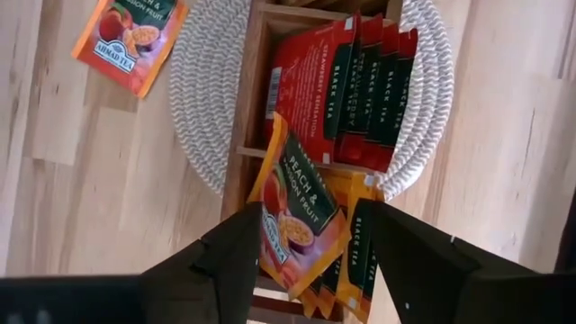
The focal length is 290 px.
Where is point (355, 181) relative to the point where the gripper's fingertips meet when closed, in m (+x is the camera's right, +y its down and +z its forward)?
(0.019, -0.009, 0.029)

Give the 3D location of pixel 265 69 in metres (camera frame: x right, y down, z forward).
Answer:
(-0.016, -0.054, 0.171)

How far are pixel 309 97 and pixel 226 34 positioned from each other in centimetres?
10.0

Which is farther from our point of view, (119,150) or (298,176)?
(119,150)

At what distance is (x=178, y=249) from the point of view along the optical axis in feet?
0.729

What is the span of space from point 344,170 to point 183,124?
0.129 meters

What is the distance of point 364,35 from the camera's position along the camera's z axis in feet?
0.434

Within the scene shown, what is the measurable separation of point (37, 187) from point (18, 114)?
5.9cm

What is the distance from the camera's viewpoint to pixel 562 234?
201 mm

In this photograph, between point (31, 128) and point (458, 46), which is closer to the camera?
point (458, 46)

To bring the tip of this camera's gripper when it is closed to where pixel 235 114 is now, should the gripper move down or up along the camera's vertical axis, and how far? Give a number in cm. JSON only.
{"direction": "up", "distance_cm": 4.4}

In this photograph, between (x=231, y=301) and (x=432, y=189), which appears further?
(x=432, y=189)

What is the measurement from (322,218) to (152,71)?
6.85 inches

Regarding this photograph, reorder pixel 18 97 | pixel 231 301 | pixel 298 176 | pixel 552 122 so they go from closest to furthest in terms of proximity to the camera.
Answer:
pixel 231 301 < pixel 298 176 < pixel 552 122 < pixel 18 97

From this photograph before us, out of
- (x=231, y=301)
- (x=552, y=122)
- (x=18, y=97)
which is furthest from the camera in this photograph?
(x=18, y=97)

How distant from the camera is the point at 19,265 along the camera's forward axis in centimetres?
23.2

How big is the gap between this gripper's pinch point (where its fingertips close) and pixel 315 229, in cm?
1.7

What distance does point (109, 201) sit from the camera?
0.735 feet

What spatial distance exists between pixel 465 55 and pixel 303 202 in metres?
0.165

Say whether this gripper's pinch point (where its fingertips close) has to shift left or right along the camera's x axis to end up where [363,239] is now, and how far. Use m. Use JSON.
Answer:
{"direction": "right", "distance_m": 0.023}

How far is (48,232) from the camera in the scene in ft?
0.752

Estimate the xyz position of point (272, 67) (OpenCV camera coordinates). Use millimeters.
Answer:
(-13, -58, 180)

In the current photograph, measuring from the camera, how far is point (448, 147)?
20.4 cm

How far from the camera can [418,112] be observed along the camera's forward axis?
7.81 inches

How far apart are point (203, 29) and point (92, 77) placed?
96mm

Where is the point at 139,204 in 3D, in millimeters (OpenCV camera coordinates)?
(-118, 33, 223)

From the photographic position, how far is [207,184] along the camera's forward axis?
0.713ft
